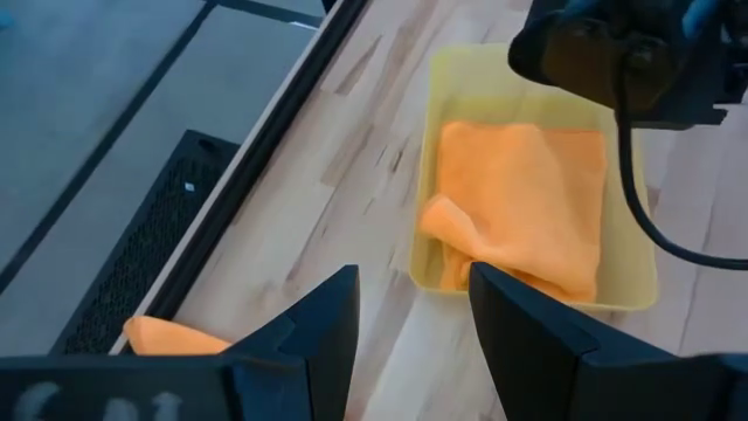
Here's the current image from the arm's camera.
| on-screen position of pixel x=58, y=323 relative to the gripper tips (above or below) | Below. |
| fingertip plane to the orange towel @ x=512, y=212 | 8.6 inches. |
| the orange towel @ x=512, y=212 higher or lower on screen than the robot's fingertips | Higher. |
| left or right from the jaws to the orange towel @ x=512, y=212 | Right. |
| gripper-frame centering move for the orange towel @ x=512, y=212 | 4.3 inches right, 2.2 inches down. |
